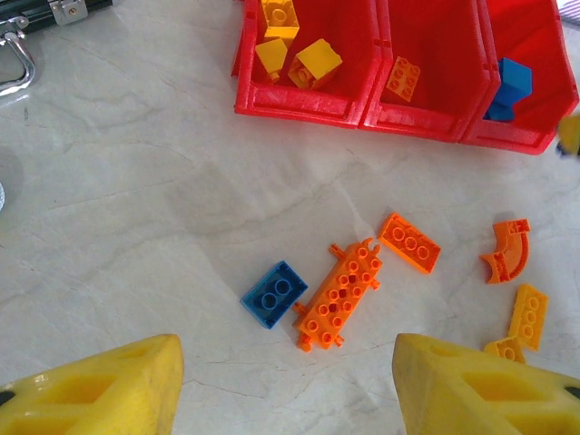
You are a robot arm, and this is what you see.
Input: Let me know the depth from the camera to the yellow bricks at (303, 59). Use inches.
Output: 13.3
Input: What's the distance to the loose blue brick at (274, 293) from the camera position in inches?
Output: 11.7
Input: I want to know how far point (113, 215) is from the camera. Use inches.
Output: 11.3
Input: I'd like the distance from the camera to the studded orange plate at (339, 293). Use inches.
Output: 12.6
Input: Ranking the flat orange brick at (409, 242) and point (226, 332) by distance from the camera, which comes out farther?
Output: flat orange brick at (409, 242)
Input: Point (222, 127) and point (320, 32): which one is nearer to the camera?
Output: point (222, 127)
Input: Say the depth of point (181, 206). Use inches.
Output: 12.0
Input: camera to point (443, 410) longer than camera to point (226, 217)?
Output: nope
